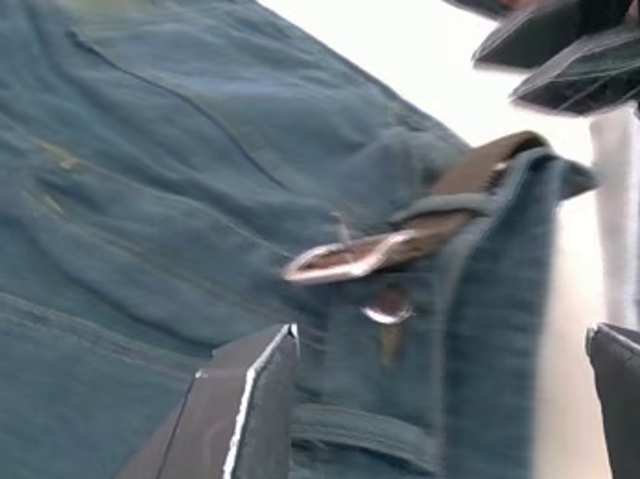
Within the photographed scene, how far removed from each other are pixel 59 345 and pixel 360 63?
30.5 centimetres

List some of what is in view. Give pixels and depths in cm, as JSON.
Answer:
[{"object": "buckle", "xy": [360, 253], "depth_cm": 26.9}]

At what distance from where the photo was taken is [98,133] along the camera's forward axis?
0.317 m

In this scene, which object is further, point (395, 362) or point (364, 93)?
point (364, 93)

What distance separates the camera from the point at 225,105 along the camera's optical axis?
37.7 cm

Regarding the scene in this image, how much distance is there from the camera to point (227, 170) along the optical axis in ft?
1.091

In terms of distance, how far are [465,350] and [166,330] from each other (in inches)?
4.18

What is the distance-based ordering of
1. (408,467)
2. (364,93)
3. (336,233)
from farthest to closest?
(364,93)
(336,233)
(408,467)

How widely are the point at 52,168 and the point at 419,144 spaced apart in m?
0.195

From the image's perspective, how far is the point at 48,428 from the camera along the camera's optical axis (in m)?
0.202

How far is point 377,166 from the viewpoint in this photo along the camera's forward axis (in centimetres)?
37.4

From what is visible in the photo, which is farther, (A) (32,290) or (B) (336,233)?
(B) (336,233)

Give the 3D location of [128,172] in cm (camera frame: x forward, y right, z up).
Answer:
(30.3, -7.6, 2.6)

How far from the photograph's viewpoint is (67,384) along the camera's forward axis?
21.5 centimetres

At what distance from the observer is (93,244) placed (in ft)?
0.865

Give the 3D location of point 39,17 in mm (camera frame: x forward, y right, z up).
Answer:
(370, -133, 105)

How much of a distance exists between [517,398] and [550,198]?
3.64 inches

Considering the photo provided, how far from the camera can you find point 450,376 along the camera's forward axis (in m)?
0.257
